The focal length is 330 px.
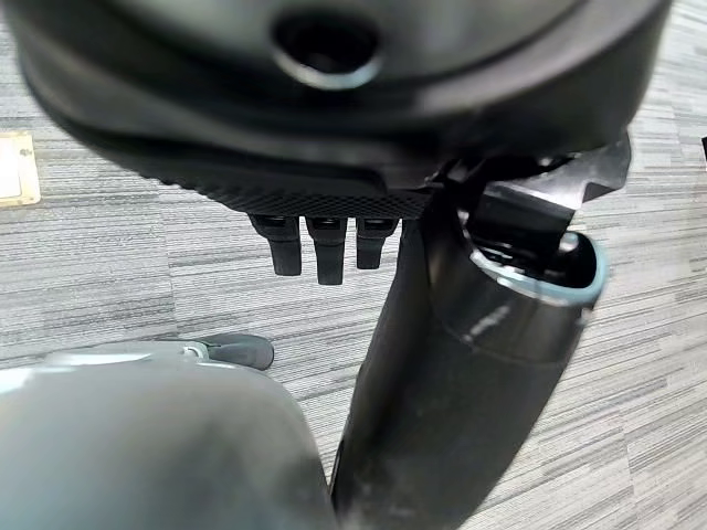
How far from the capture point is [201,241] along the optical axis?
0.540 metres

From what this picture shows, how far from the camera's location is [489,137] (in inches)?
2.03

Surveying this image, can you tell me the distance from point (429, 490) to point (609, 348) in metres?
0.952

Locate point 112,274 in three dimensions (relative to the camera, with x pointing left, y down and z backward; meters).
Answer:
(0.384, -0.007, -0.503)

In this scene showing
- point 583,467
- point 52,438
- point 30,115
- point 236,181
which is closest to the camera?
point 236,181

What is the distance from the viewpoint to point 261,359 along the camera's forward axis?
546 millimetres

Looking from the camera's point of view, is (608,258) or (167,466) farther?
(608,258)

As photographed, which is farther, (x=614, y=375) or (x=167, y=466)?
(x=614, y=375)

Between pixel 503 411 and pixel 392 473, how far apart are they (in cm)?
3.0

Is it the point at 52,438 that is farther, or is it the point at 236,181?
the point at 52,438

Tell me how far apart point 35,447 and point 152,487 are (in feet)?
0.131

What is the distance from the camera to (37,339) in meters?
0.472

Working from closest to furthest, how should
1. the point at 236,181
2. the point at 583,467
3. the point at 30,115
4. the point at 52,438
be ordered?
the point at 236,181 → the point at 52,438 → the point at 30,115 → the point at 583,467

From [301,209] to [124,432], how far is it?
10.8 cm

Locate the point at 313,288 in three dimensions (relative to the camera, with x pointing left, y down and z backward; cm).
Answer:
(9.9, 1.7, -59.1)

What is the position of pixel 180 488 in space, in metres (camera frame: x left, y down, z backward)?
(0.064, 0.072, -0.115)

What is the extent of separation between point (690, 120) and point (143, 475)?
1.421 metres

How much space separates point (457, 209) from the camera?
5.9 centimetres

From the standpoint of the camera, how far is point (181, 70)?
0.141 ft

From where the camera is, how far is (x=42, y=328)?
0.475m

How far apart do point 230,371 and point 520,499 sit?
2.691ft

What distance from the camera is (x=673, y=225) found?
3.005ft

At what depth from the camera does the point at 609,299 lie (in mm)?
826
